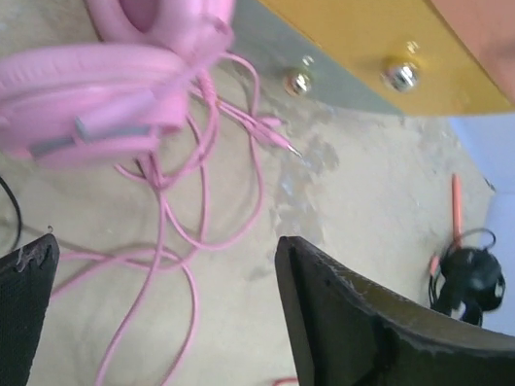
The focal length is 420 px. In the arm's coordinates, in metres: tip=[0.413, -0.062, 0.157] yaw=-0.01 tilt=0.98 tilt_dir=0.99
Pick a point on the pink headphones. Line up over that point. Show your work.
Pink headphones: pixel (81, 97)
Spot straight below the gripper: (37, 203)
Error right in the image ≈ -0.014 m (measured parallel to the ground, though from here the point appears right of the landing spot)
Error up in the image ≈ 0.055 m
Image right, in the arm's axes = (cos(yaw), sin(yaw)) = (cos(-0.01), sin(-0.01)) = (1.000, -0.010)
Image up, in the arm's axes = (-sin(yaw), cos(yaw)) = (0.010, 1.000)
Move = error right × image right + error up × image up = -0.014 × (1.000, -0.010) + 0.055 × (0.010, 1.000) = (-0.013, 0.055) m
Goal = tip + move = (0.413, -0.062) + (-0.013, 0.055) = (0.400, -0.007) m
Distance to move = √((-0.013)² + 0.055²) = 0.057 m
Lined up before the move (within 0.02 m)? 0.057 ≥ 0.02, so no
